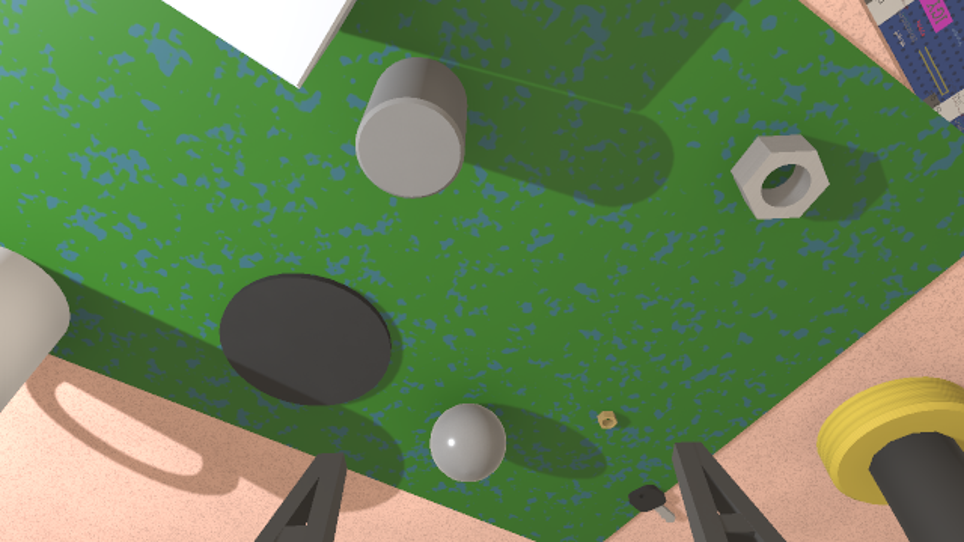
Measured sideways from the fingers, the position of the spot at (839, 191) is 6.3 inches to the right.
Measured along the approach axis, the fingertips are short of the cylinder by 5.5 inches.
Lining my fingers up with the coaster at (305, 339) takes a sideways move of 3.9 inches to the left.
